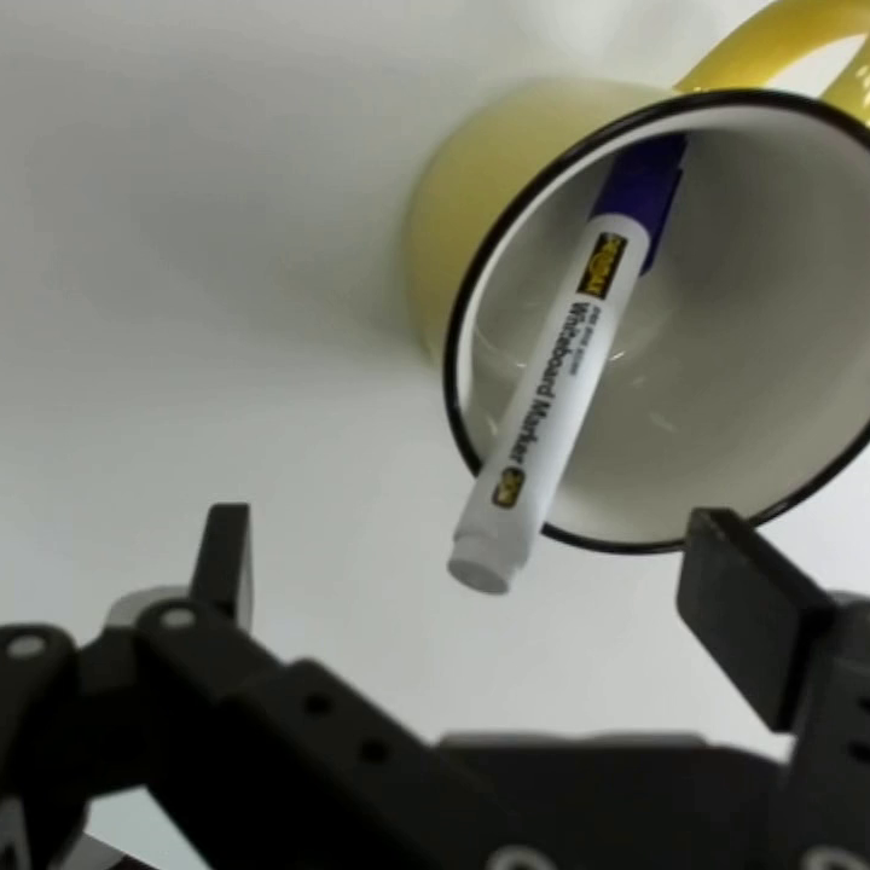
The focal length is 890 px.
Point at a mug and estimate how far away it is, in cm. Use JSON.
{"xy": [779, 312], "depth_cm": 20.4}
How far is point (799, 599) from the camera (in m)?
0.127
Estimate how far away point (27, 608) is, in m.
0.299
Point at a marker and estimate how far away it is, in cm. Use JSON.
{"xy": [505, 505], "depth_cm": 15.9}
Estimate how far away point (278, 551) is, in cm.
29.7
